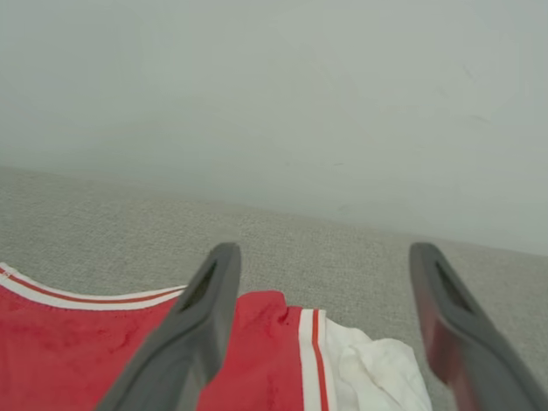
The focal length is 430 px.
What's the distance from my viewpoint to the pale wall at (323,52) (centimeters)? roughly 51.1 centimetres
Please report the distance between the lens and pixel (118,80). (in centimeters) roughly 59.2 centimetres
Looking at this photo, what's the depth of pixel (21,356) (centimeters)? roughly 24.5 centimetres
